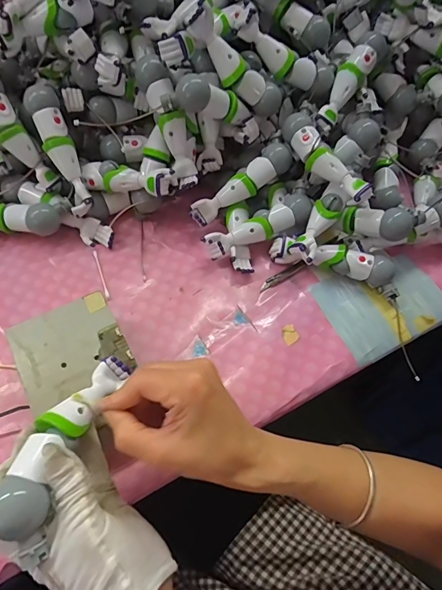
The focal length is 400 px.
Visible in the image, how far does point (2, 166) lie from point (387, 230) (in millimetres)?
446

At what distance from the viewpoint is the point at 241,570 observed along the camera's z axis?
43.7 cm

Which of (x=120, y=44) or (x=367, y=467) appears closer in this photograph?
(x=367, y=467)

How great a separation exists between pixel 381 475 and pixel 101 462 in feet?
0.71

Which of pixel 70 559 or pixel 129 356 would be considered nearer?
pixel 70 559

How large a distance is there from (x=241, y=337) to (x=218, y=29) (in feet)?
1.10

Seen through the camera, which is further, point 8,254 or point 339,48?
point 339,48

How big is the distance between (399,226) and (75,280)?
36.9 centimetres

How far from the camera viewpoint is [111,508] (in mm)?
291

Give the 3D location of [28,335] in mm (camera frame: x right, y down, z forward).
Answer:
(-173, 36, 361)

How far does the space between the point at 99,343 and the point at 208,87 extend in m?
0.28

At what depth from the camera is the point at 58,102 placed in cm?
45.5

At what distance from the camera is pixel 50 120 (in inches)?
17.41

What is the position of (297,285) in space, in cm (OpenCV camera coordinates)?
(9.0, -1.1, 47.0)

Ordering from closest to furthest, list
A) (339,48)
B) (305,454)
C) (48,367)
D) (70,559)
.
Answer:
1. (70,559)
2. (305,454)
3. (48,367)
4. (339,48)

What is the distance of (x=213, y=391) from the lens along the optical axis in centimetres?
27.2

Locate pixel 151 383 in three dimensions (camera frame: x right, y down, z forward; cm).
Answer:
(-4.7, 6.0, 27.0)

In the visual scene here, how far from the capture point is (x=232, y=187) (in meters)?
0.48

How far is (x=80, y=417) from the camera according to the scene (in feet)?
0.95

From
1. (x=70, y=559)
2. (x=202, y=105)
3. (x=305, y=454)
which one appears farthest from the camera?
(x=202, y=105)

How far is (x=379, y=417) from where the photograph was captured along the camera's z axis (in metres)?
1.12

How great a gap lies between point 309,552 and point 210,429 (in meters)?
0.27

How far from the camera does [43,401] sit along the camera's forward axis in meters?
0.33
